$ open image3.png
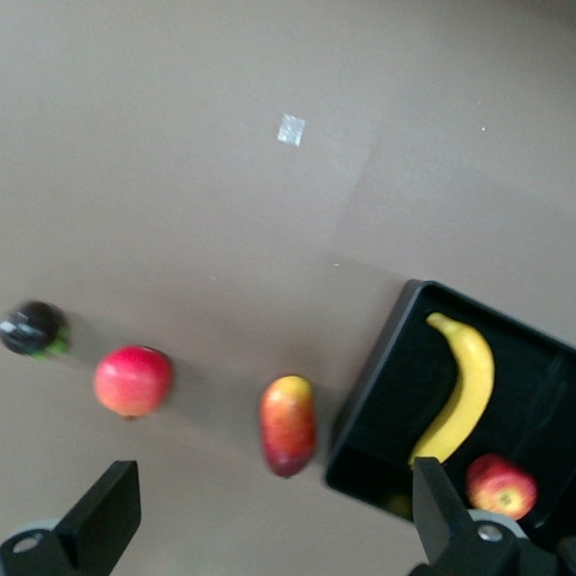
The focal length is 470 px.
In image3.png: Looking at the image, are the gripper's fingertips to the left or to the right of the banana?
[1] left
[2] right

1

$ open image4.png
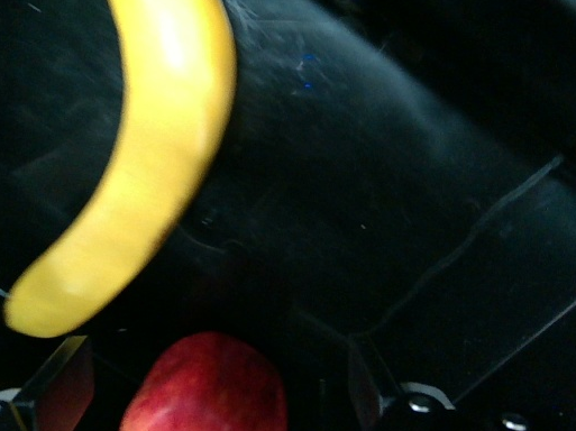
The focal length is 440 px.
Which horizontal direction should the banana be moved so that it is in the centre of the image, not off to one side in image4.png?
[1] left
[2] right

2

